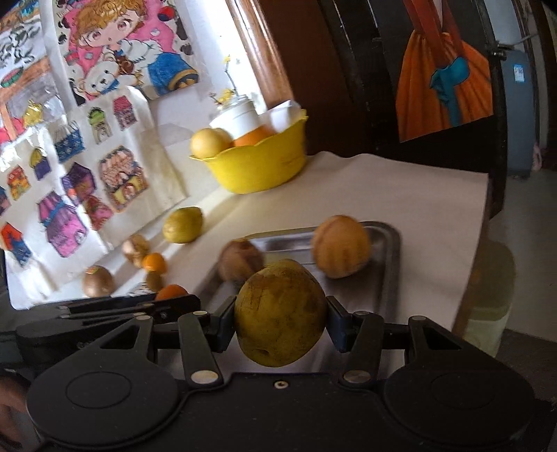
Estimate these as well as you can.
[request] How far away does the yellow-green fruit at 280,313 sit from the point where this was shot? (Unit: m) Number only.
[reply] 0.108
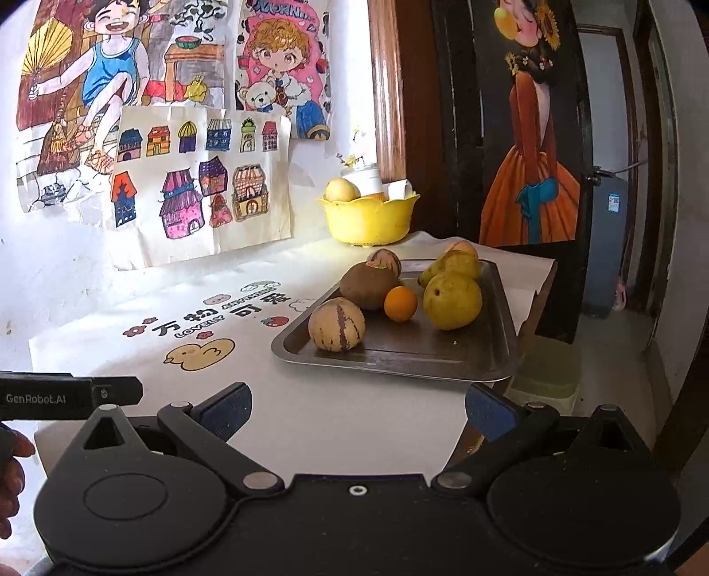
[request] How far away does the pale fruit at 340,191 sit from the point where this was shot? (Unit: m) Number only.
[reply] 0.579
